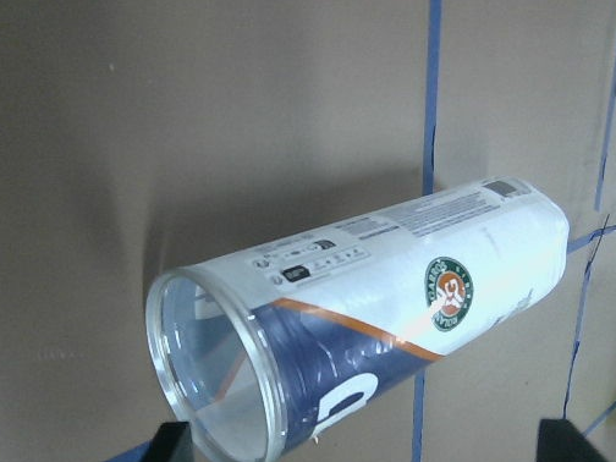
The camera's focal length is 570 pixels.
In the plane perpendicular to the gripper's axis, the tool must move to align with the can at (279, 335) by 2.5 centimetres to the left and 2.1 centimetres up.
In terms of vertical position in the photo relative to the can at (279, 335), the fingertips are further down.
